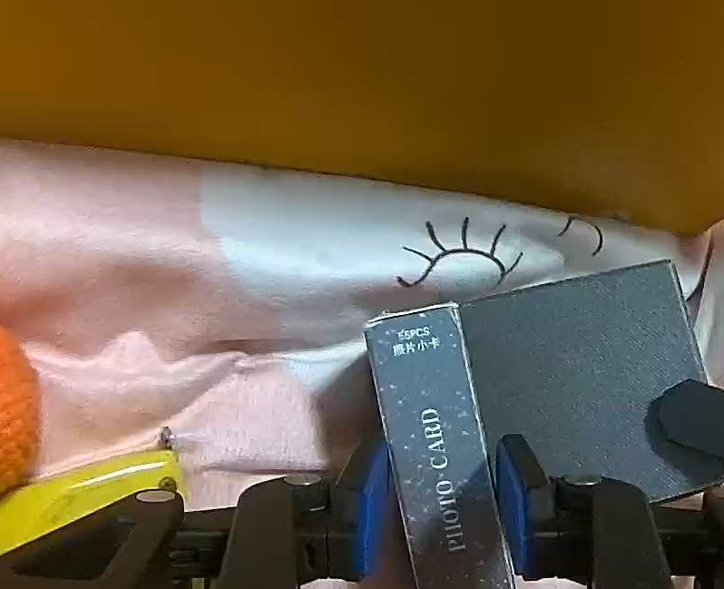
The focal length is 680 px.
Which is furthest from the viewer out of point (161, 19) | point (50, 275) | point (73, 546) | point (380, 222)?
point (380, 222)

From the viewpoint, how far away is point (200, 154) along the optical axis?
178 mm

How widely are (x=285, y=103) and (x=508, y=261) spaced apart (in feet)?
0.315

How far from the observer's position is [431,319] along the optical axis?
0.149m

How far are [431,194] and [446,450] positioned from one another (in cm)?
9.8

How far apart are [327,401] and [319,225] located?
0.051m

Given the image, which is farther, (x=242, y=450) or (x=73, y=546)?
(x=242, y=450)

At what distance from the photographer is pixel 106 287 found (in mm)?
162

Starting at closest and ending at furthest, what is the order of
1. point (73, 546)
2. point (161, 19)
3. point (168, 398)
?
point (73, 546)
point (161, 19)
point (168, 398)

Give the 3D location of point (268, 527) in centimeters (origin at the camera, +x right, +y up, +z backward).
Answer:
(-1.3, -3.2, -8.9)

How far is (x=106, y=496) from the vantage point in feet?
0.497

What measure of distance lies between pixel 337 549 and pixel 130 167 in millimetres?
116

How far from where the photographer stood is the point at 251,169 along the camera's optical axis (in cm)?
18.9

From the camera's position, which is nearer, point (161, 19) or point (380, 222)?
point (161, 19)

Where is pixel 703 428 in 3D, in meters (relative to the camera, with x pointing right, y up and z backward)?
(0.093, -0.038, -0.167)

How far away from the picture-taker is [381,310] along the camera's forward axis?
200 mm

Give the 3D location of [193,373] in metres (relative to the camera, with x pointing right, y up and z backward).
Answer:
(-0.046, -0.021, -0.178)

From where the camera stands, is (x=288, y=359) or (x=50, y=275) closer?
(x=50, y=275)

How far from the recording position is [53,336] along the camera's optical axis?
0.160 meters

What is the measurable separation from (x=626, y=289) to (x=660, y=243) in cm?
9.8

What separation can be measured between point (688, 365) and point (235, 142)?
0.144 meters

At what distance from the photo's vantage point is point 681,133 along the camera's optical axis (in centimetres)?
19.9

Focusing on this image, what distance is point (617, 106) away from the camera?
7.16 inches
